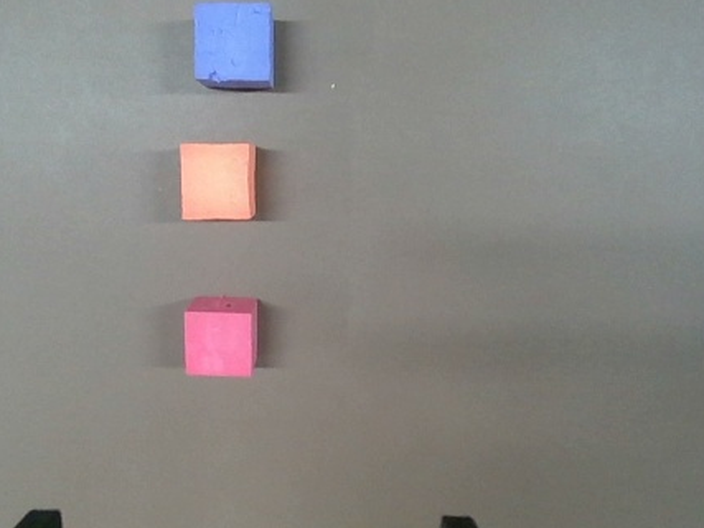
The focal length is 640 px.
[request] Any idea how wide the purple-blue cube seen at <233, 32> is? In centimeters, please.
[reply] 6.2 cm
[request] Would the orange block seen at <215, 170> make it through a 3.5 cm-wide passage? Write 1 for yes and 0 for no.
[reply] 0
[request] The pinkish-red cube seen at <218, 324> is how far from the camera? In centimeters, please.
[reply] 56.5 cm
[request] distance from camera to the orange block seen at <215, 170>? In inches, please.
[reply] 21.0 in
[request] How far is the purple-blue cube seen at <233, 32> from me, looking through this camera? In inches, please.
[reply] 20.1 in
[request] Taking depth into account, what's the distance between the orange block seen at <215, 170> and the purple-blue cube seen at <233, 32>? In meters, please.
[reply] 0.110 m
